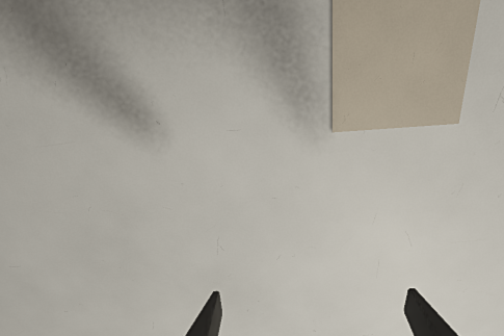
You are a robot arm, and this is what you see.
| the tile at (403, 49) axial distance ahead of gripper | 6.8 cm |
| end effector lateral offset to the tile at (403, 49) | 4.1 cm to the right |
